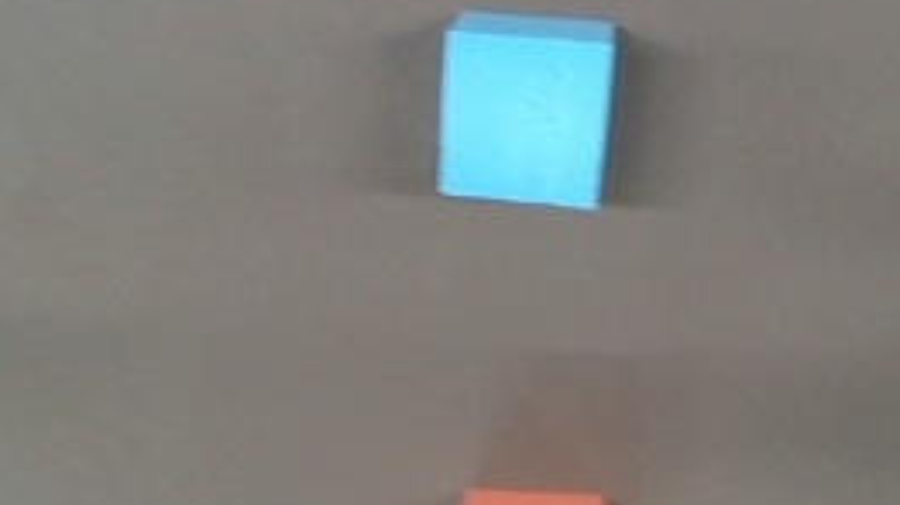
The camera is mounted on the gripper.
I'm about to grab the blue block at (527, 101). How wide is it? Roughly is fine.
Around 6 cm
